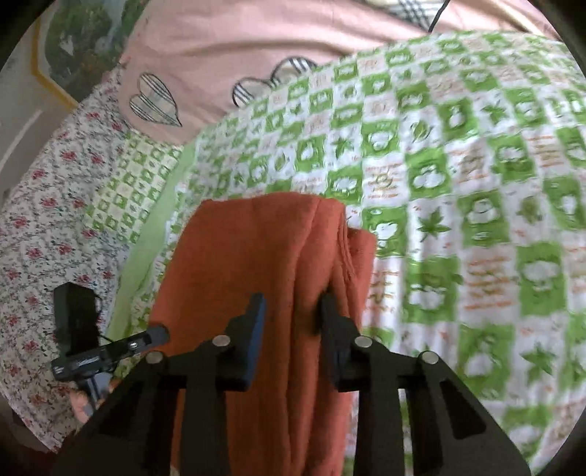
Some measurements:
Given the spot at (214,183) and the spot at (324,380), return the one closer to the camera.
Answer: the spot at (324,380)
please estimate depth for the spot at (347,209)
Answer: 7.5in
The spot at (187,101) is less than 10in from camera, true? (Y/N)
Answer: N
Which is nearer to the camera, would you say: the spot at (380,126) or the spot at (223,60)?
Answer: the spot at (380,126)
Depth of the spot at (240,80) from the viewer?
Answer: 13.5in
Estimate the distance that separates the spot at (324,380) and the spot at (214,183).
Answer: 13.0in
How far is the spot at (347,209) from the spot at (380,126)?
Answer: 3.7in
